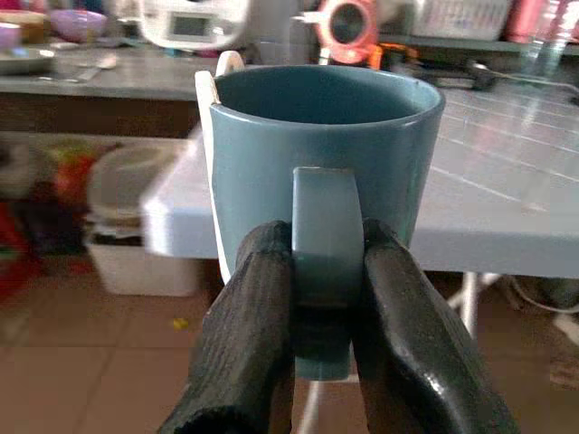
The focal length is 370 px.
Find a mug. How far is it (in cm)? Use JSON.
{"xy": [318, 148], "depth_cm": 8.9}
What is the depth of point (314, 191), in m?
0.085
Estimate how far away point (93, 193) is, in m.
1.137
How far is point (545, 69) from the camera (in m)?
0.824
